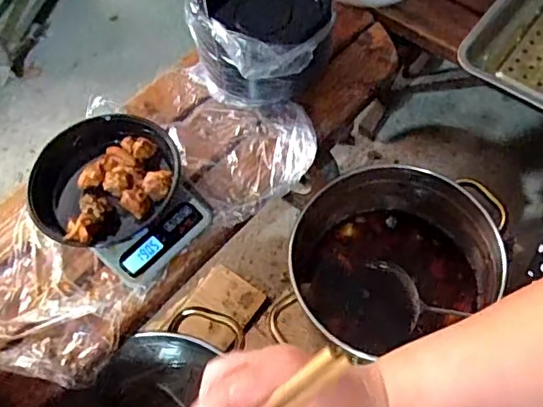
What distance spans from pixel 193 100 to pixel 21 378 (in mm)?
474

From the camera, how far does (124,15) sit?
5.422ft

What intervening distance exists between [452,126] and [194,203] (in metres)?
0.79

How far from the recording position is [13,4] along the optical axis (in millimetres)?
1530

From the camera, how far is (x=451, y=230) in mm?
950

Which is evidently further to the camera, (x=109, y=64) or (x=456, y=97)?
(x=109, y=64)

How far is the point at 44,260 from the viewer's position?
2.582 feet

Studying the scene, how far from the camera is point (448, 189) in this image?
88.5 cm

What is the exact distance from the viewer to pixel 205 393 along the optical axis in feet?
1.11

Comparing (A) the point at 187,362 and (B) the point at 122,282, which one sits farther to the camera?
(A) the point at 187,362

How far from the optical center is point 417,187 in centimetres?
91.4

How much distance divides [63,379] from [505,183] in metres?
1.01

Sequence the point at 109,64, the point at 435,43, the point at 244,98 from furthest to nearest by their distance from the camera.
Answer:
the point at 109,64 → the point at 435,43 → the point at 244,98

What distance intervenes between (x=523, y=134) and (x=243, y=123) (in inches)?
29.33

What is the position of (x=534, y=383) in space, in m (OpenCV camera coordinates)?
(0.161, 0.110, 0.324)

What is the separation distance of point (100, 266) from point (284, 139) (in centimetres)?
32.5

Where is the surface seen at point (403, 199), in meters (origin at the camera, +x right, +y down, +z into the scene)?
(0.231, -0.007, 0.952)

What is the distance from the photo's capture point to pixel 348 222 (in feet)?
3.30

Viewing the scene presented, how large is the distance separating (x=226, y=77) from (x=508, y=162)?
0.77 meters

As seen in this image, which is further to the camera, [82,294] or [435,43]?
[435,43]

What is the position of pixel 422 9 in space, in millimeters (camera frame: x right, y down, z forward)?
(274, -351, 993)

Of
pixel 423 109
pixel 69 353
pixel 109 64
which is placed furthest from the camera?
pixel 109 64

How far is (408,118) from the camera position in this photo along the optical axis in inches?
53.08
